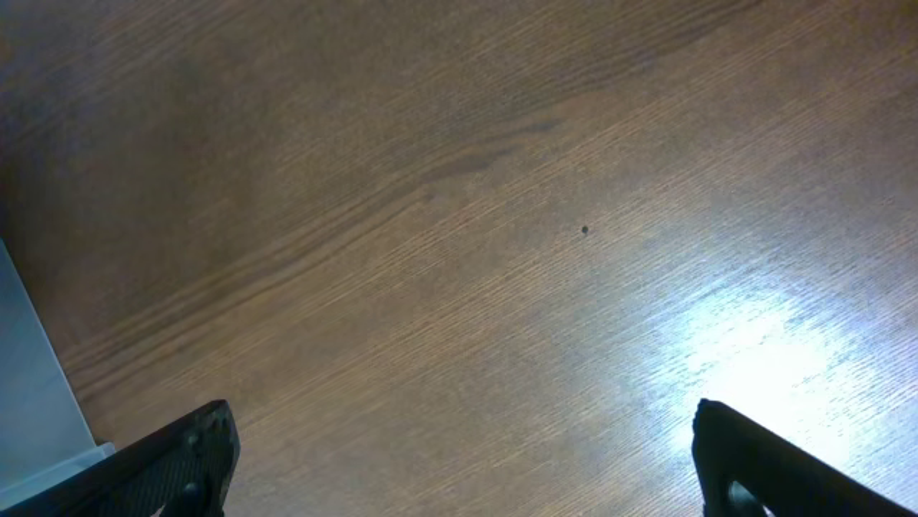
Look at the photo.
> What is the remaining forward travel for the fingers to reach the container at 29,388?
175 mm
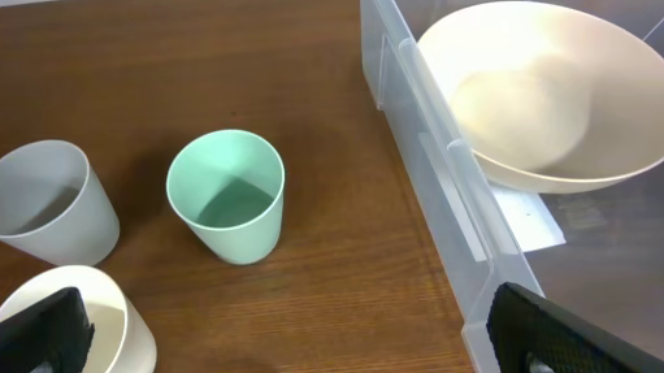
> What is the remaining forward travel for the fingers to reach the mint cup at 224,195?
221 mm
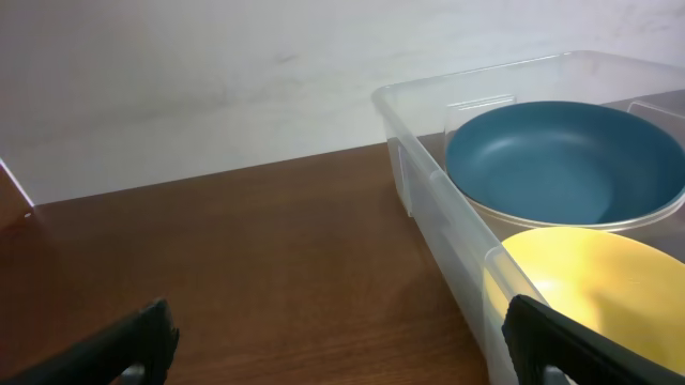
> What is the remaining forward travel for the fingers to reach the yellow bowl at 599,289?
123 mm
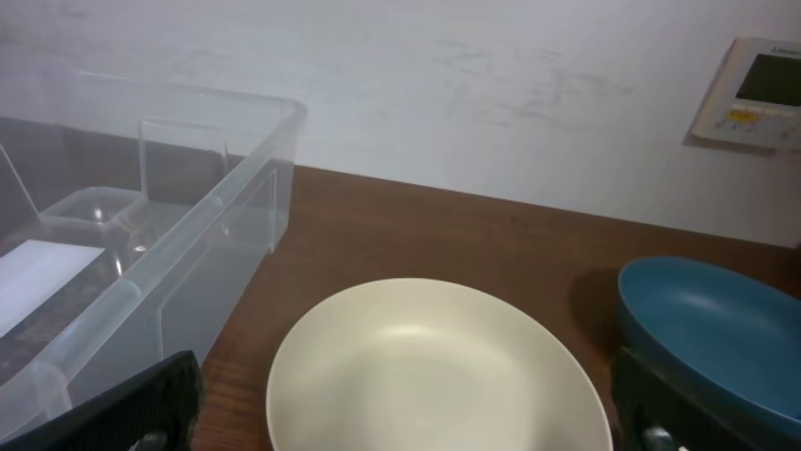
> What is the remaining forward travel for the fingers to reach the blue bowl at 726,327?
248 mm
